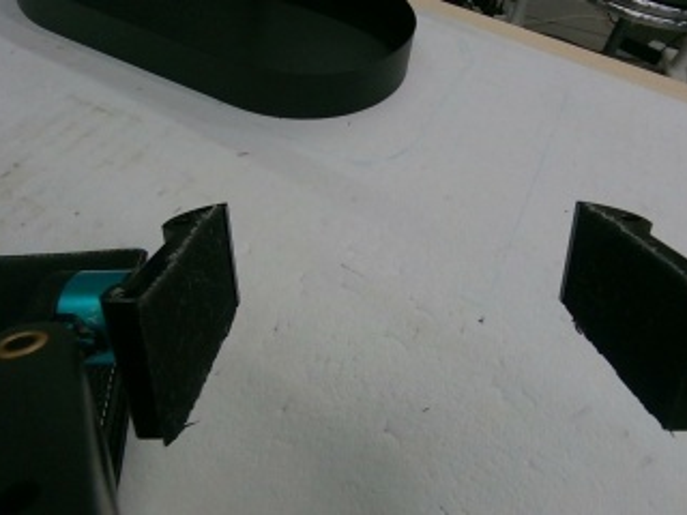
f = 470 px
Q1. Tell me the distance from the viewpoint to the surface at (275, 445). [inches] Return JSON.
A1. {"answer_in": 6.4}

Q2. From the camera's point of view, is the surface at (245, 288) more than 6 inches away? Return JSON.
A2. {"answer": true}

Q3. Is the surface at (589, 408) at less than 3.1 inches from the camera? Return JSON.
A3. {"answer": false}

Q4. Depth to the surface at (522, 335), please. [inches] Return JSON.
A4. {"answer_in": 7.7}

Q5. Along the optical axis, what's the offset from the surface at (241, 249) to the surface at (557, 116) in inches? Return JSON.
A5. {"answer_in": 3.4}

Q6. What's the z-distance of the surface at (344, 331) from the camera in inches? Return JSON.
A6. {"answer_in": 7.5}

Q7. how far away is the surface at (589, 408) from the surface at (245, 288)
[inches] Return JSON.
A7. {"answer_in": 5.8}

